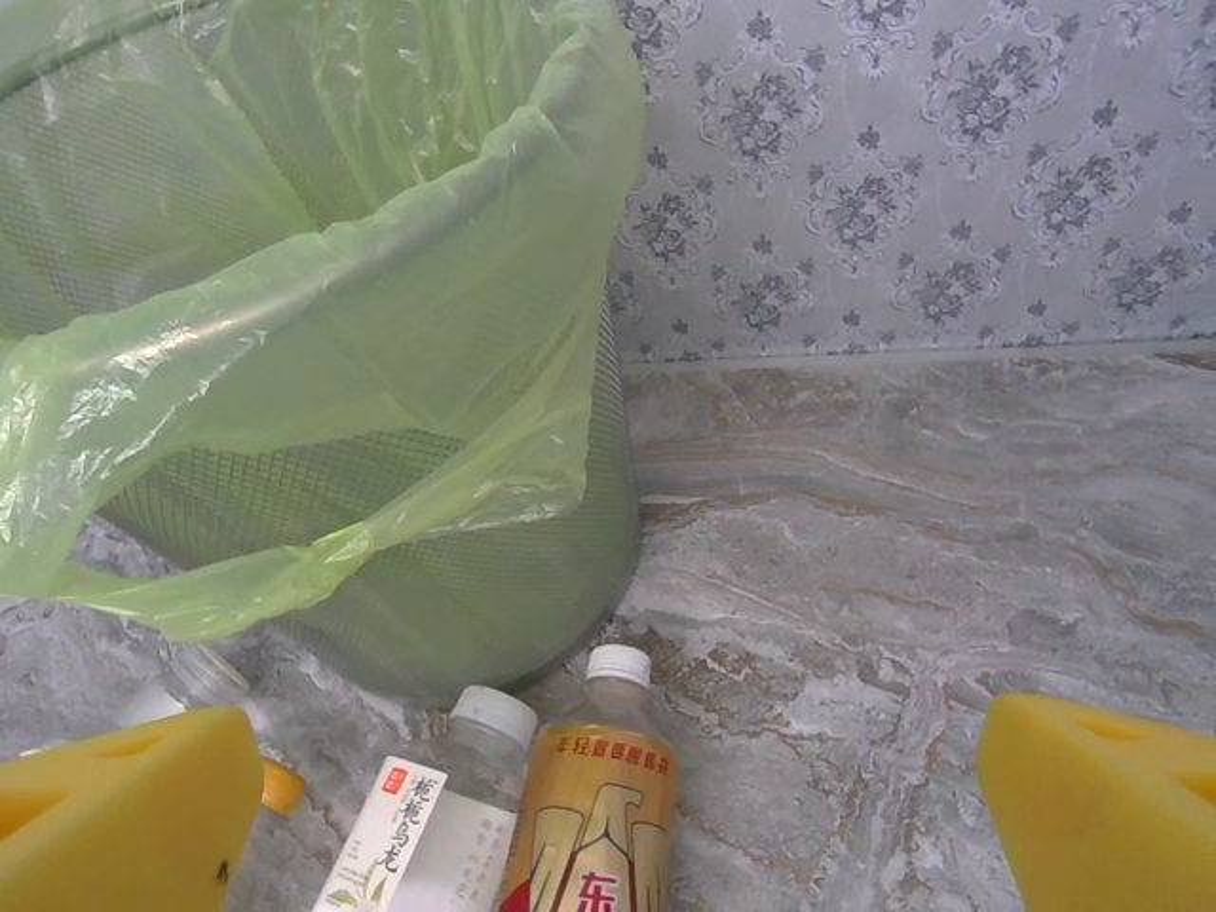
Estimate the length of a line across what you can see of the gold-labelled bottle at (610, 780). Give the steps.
Physical size ≈ 6.2 cm
Endpoints: (528, 775), (675, 784)
Apparent size = √((675 − 528)² + (784 − 775)²) = 147 px
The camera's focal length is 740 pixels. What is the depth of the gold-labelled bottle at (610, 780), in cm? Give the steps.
Depth = focal length × physical size / apparent size = 740 × 6.2 / 147 = 31.2 cm
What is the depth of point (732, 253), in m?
0.469
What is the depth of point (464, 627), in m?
0.319
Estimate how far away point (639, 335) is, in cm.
53.2
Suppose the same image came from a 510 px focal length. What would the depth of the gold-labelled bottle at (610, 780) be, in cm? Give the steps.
Depth = focal length × physical size / apparent size = 510 × 6.2 / 147 = 21.5 cm
